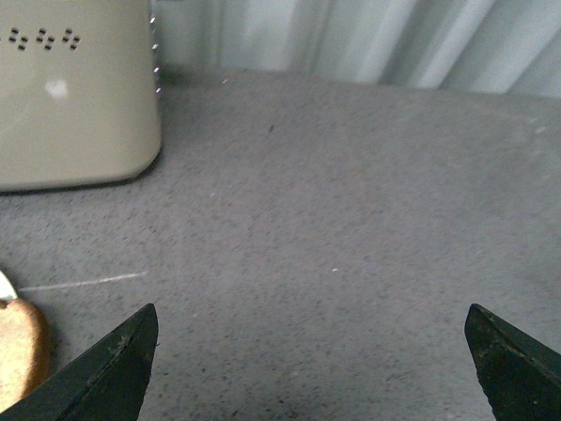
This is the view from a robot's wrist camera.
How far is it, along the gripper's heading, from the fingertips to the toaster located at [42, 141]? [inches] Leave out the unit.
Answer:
7.3
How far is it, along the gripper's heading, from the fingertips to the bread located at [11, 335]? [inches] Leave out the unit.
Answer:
3.5
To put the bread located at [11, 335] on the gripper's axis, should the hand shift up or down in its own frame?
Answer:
down
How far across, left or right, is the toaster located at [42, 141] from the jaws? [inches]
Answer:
left by 6.9
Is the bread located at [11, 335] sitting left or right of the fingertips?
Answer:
left
